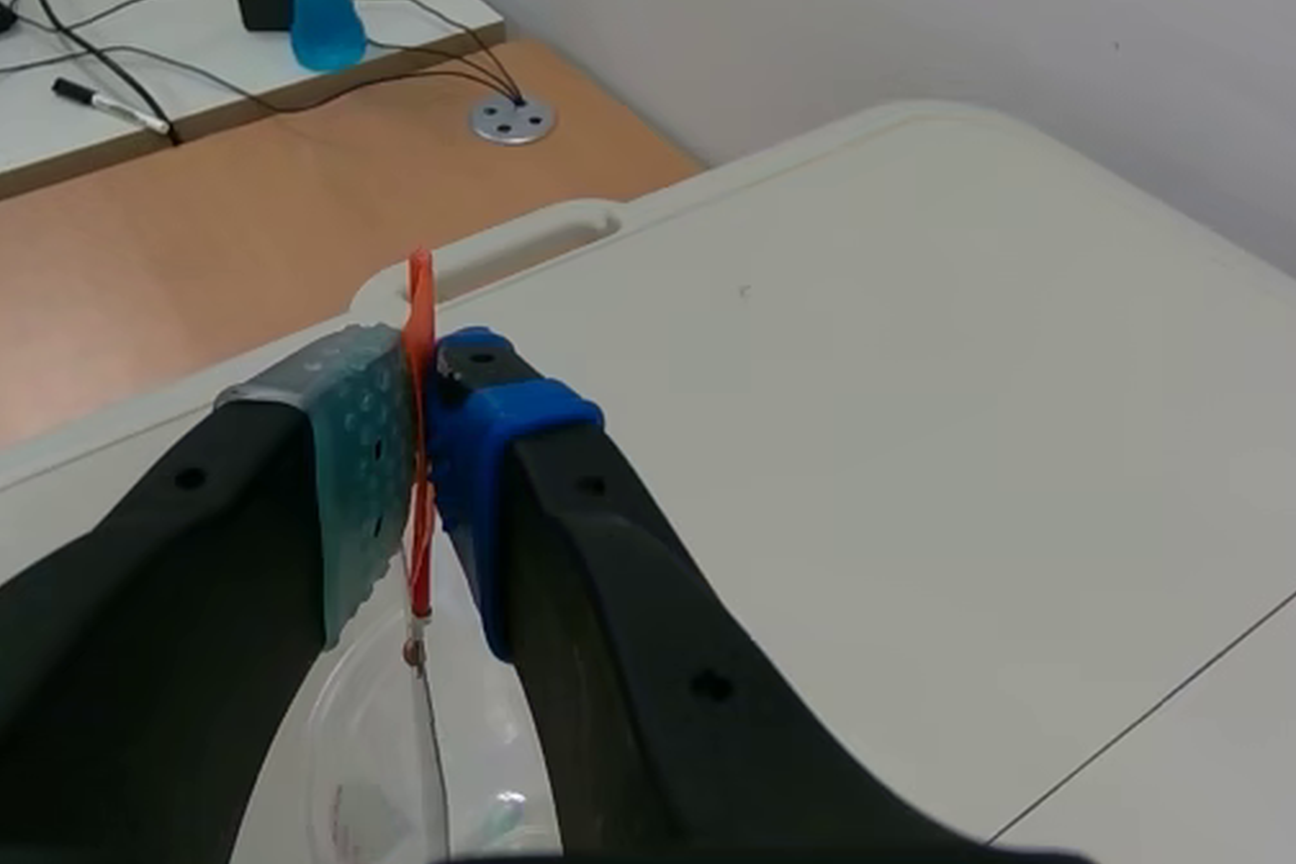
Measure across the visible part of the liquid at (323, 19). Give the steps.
Real span ≈ 5.9 cm
Edges: (294, 19), (358, 19)
Span in pixels = 358 - 294 = 64 px
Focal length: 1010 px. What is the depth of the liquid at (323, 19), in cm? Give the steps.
Depth = focal length * real span / span in pixels = 1010 * 5.9 / 64 = 93.1 cm
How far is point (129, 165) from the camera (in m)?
0.851
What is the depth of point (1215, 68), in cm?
48.6
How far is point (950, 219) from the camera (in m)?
0.451
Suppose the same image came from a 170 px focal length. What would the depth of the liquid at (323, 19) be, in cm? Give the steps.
Depth = focal length * real span / span in pixels = 170 * 5.9 / 64 = 15.7 cm
